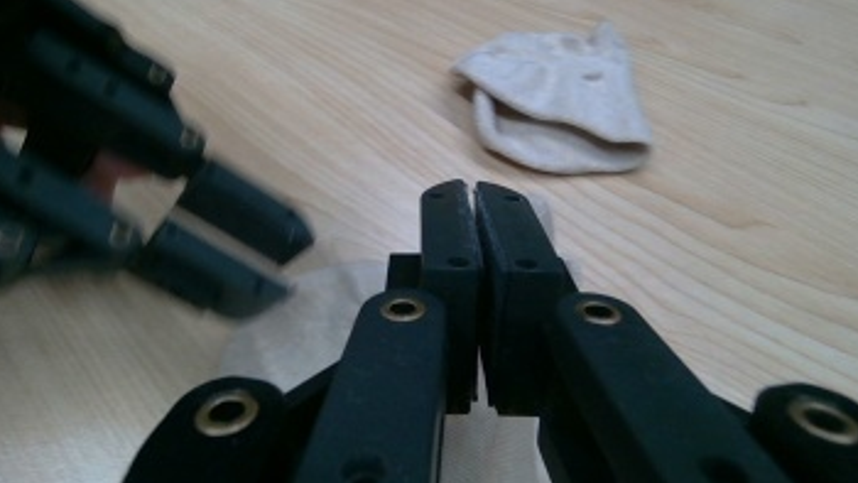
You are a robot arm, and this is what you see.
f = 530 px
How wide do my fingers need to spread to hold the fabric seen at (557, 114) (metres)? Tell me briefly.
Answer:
The fabric seen at (557, 114) is roughly 0.075 m across.
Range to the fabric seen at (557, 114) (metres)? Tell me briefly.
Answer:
The depth at the fabric seen at (557, 114) is 0.234 m.
